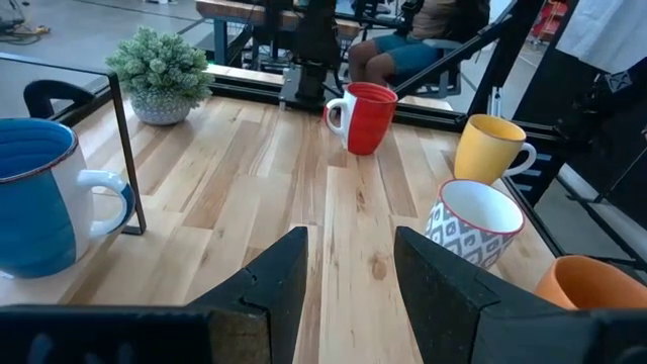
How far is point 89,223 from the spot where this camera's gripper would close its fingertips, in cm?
25.4

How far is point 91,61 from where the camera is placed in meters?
2.87

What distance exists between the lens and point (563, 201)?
2331 millimetres

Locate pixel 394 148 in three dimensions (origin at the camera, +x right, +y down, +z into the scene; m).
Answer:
(0.131, -0.069, 0.624)

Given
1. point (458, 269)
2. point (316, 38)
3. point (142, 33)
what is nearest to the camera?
point (458, 269)

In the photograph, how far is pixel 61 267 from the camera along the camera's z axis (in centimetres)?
26.1

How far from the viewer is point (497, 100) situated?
66.0 cm

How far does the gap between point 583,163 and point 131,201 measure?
3163 millimetres

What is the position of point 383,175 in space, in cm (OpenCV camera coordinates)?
(9.5, -1.5, 53.9)

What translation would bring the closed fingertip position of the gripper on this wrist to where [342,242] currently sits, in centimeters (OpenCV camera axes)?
(1.0, 5.2, 29.4)

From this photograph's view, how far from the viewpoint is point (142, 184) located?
0.43 meters

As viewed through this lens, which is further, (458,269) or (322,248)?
(322,248)

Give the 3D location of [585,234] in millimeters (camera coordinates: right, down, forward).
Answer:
(1647, 313, 2050)

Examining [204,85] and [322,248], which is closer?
[322,248]

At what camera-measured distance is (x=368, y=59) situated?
80.77 inches

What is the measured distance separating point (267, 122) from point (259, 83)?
0.15 meters

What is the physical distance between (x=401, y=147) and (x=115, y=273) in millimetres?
495

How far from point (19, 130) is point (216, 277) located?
0.20 m

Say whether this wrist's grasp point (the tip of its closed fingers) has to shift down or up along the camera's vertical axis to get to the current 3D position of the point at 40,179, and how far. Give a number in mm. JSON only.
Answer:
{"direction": "up", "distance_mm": 22}

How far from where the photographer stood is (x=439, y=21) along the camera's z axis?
192.7 cm

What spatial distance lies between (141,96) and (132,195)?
297 mm

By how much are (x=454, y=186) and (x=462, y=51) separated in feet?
1.31

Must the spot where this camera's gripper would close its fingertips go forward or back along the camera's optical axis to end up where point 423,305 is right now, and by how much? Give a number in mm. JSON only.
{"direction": "back", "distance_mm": 27}

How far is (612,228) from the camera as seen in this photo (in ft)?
6.89

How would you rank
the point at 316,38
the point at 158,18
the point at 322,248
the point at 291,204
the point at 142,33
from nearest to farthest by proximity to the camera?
1. the point at 322,248
2. the point at 291,204
3. the point at 142,33
4. the point at 316,38
5. the point at 158,18

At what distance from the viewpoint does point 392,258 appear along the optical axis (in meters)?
0.39

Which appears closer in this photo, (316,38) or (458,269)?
(458,269)
